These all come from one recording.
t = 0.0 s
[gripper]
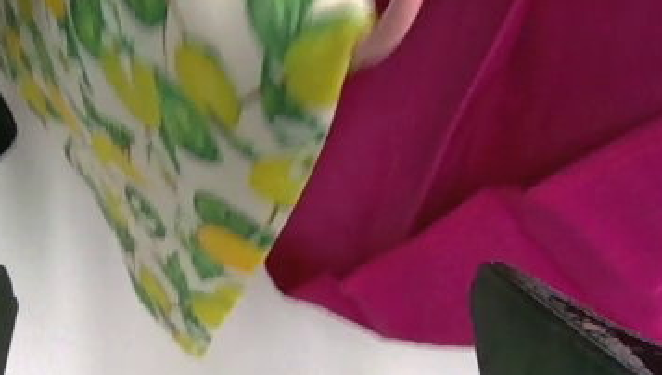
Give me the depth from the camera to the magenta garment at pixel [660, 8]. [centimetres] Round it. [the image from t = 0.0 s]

21 cm

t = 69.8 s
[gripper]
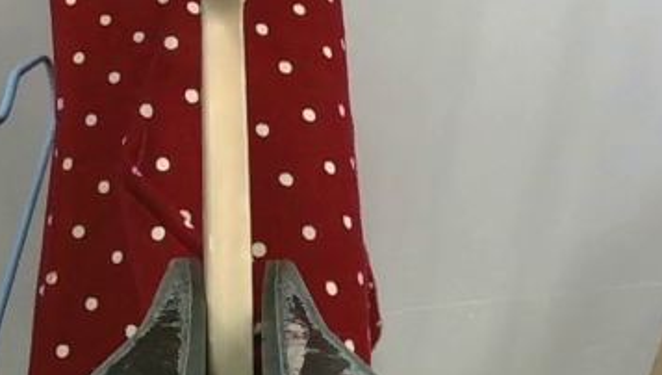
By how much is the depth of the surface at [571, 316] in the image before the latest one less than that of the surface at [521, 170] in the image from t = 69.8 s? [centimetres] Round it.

38 cm

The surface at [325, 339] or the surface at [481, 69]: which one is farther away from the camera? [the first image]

the surface at [325, 339]

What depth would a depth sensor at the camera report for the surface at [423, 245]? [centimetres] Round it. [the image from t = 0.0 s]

31 cm

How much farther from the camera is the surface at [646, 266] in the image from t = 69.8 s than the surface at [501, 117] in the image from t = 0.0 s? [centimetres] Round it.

29 cm

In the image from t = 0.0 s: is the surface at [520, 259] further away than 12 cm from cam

yes

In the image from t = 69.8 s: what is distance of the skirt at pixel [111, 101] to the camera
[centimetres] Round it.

20 cm

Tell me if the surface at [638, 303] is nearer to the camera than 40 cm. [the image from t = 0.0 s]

yes

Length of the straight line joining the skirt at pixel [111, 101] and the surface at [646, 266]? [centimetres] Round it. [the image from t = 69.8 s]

45 cm

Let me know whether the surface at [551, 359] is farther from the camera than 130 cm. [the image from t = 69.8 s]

no

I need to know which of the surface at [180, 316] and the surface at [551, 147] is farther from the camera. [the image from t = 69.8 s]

the surface at [551, 147]

